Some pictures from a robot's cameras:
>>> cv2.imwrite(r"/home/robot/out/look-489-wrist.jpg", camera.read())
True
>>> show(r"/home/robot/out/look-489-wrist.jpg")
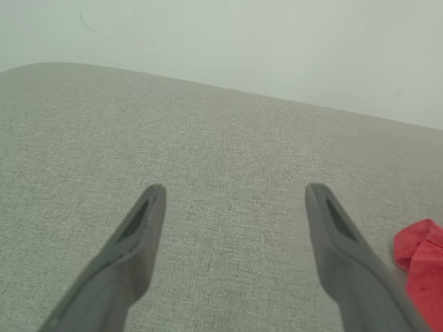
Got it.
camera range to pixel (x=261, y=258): 229 millimetres.
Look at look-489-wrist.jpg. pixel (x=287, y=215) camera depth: 263 millimetres.
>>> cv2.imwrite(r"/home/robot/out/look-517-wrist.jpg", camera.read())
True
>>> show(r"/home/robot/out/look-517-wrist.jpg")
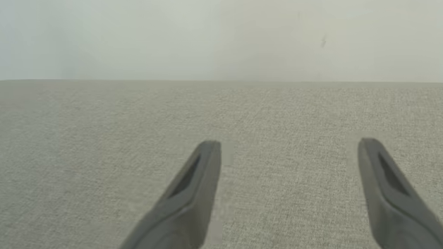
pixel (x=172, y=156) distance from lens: 271 millimetres.
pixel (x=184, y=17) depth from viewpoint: 572 millimetres.
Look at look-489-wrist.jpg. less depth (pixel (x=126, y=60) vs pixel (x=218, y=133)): Pixel (x=218, y=133).
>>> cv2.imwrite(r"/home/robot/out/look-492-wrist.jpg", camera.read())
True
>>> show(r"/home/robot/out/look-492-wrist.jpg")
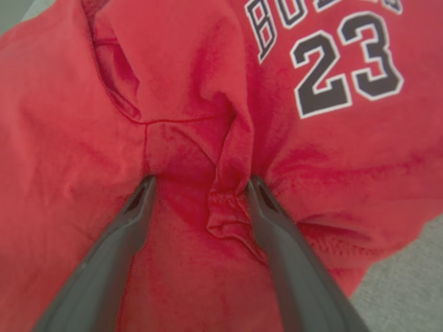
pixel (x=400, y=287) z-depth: 108 millimetres.
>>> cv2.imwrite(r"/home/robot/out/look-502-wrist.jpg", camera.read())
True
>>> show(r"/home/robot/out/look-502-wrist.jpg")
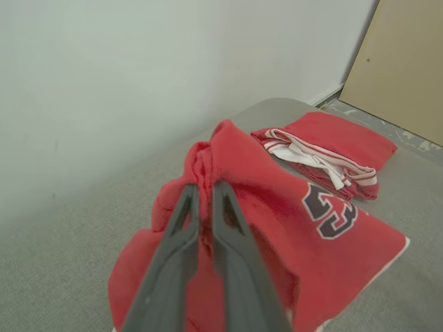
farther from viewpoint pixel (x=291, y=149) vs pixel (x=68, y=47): Pixel (x=291, y=149).
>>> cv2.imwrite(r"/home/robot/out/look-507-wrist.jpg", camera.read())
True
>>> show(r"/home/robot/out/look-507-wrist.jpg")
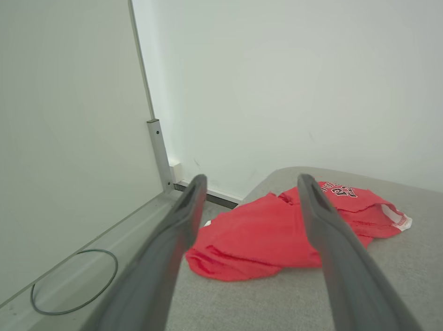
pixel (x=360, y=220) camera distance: 275 millimetres.
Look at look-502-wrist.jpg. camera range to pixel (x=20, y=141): 389 millimetres.
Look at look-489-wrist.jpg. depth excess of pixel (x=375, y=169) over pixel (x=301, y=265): 106 millimetres.
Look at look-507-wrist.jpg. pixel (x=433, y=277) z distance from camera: 220 millimetres.
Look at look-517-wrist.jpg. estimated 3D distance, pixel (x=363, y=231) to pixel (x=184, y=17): 478 millimetres.
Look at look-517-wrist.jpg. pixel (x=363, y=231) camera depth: 170 millimetres.
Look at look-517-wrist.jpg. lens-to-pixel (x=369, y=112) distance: 274 millimetres.
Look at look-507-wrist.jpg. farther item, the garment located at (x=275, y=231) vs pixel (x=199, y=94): Pixel (x=199, y=94).
